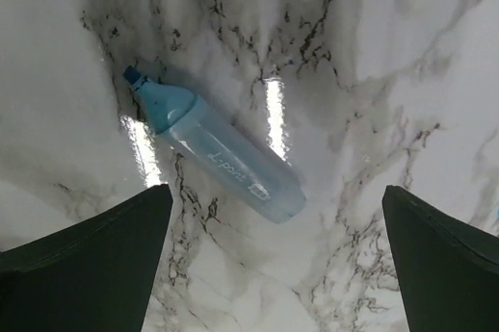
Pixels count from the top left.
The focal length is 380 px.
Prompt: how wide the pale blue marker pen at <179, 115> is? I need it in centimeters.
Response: Around 2.0 cm.

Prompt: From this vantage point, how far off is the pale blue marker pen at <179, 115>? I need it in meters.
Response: Around 0.143 m.

